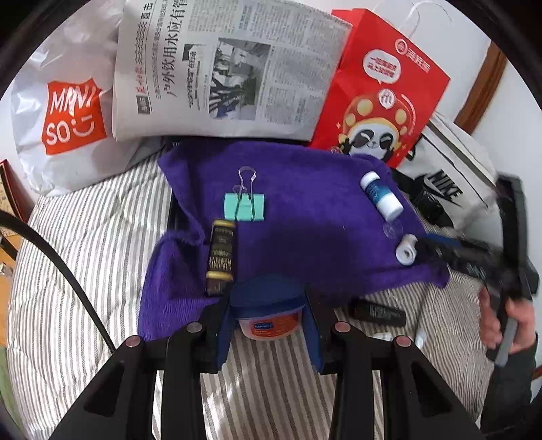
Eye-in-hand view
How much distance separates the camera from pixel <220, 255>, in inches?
7.0 in.
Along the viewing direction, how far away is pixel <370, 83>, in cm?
21.2 cm.
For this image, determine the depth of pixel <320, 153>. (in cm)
28.6 cm.
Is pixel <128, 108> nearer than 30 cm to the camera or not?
Yes.
